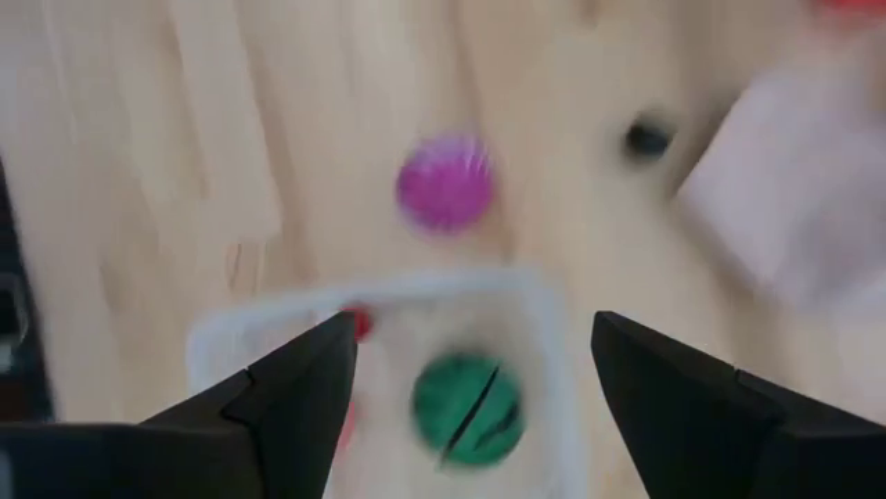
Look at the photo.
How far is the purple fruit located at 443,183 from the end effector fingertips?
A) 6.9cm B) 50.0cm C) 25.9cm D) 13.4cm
D)
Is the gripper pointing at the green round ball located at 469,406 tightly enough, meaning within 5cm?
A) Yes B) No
B)
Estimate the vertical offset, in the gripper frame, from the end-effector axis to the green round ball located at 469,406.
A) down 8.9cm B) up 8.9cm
A)
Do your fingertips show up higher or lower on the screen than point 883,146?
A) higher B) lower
B)
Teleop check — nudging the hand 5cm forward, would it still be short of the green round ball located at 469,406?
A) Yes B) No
A)
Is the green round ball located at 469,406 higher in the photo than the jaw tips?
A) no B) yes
A)
